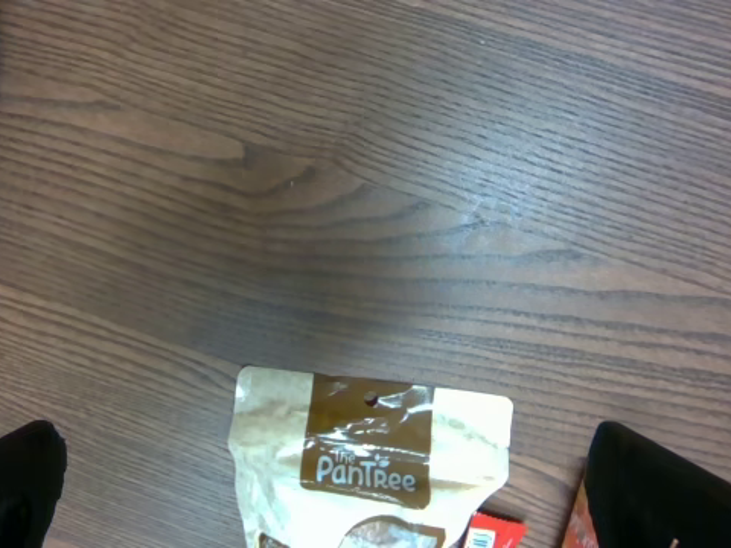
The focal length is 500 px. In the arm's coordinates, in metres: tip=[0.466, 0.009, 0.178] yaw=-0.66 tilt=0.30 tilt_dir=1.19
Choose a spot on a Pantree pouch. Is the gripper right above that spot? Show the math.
Pantree pouch: pixel (370, 457)
Spot straight below the gripper: (345, 282)
Offset right in the image ~ 0.017 m
Offset up in the image ~ -0.095 m
Image right, in the arm's axes = (cos(yaw), sin(yaw)) = (cos(-0.66), sin(-0.66)) = (0.790, -0.613)
Image up, in the arm's axes = (-sin(yaw), cos(yaw)) = (0.613, 0.790)
Move = offset right * image right + offset up * image up = 0.017 * (0.790, -0.613) + (-0.095) * (0.613, 0.790) = (-0.045, -0.085) m
Target = tip + move = (0.466, 0.009) + (-0.045, -0.085) = (0.421, -0.076) m
Distance to move = sqrt((-0.045)**2 + (-0.085)**2) = 0.096 m
Lined up (within 0.02 m)? 0.096 >= 0.02, so no
